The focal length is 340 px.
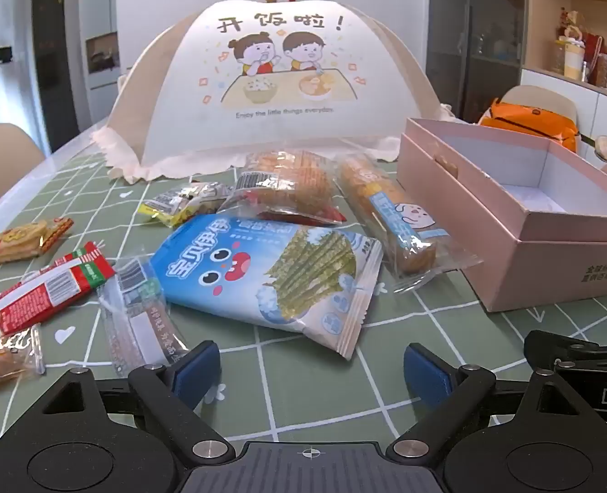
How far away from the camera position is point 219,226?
23.3 centimetres

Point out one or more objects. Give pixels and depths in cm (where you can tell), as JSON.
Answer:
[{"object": "long cake packet", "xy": [391, 212], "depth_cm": 21.4}, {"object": "blue seaweed packet", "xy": [272, 276], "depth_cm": 18.4}, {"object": "mesh food cover", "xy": [264, 90]}, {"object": "bread packet", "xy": [290, 185], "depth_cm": 23.0}]

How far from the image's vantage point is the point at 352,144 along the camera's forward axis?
1.304 feet

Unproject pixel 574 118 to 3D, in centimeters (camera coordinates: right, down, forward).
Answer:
(93.2, -46.5, 84.1)

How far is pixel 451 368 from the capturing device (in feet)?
0.342

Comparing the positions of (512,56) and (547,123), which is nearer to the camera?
(547,123)

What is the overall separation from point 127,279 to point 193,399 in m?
0.117

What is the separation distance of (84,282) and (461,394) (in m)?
0.218

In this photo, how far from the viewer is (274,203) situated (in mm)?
229

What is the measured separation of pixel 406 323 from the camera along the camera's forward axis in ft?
0.574

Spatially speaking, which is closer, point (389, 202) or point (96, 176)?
point (389, 202)

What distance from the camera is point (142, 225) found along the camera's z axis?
0.884 ft

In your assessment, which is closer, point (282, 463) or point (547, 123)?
point (282, 463)

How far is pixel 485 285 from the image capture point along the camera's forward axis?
18.0 centimetres

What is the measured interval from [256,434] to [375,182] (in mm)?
195

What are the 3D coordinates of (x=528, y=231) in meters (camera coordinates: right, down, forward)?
(0.115, -0.009, 0.148)

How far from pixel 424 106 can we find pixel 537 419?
0.691 m

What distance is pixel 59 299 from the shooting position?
175 millimetres
